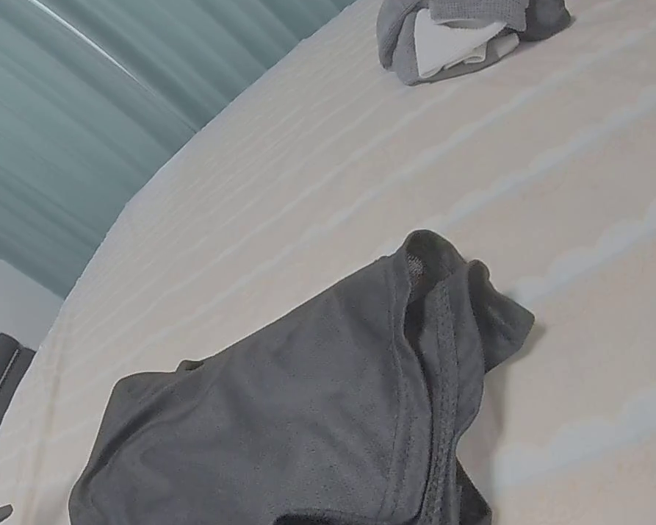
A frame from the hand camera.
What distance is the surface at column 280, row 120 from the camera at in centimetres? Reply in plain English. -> The distance from the camera to the surface at column 280, row 120 comes out to 67.9 centimeters.
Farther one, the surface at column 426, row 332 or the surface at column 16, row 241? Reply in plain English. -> Between the surface at column 16, row 241 and the surface at column 426, row 332, the one that lies farther from the camera is the surface at column 16, row 241.
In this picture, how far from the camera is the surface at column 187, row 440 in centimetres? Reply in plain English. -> The depth of the surface at column 187, row 440 is 20.7 centimeters.
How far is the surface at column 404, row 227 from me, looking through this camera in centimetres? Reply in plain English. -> The surface at column 404, row 227 is at a depth of 26.6 centimeters.
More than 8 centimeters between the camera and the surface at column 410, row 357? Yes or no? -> yes
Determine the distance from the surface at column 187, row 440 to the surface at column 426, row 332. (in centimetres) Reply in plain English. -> Going straight from the surface at column 187, row 440 to the surface at column 426, row 332 covers 15.5 centimeters.
